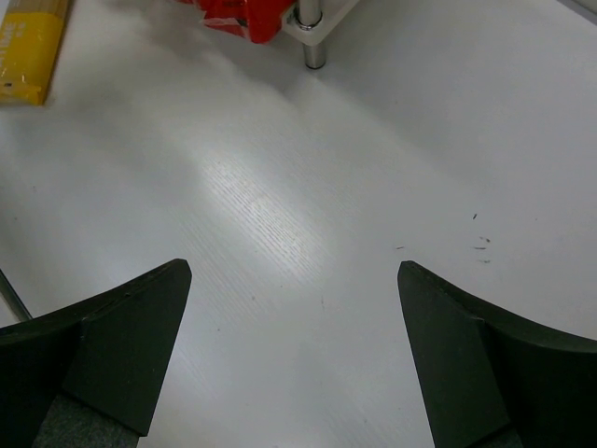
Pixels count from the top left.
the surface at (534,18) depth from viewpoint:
43.7 centimetres
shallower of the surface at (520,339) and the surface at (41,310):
The surface at (520,339)
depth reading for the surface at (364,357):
35.7 centimetres
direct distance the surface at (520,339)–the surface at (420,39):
45.6 centimetres
